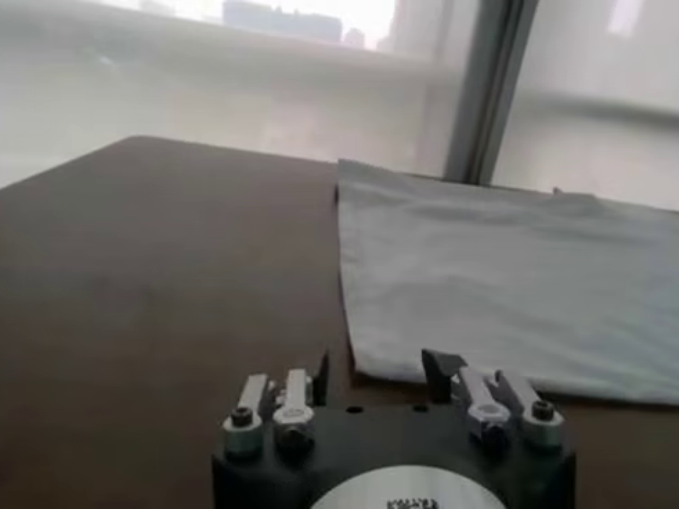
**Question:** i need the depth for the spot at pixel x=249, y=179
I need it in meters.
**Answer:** Somewhere near 0.501 m.

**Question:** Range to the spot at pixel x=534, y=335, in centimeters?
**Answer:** Approximately 28.5 cm.

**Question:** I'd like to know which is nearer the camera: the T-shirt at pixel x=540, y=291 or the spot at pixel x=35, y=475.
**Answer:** The spot at pixel x=35, y=475, I think.

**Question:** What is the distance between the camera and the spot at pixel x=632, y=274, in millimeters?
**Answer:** That's 392 mm.

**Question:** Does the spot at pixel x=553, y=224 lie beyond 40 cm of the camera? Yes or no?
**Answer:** Yes.

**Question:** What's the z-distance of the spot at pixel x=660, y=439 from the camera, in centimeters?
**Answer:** The spot at pixel x=660, y=439 sits about 21.6 cm away.

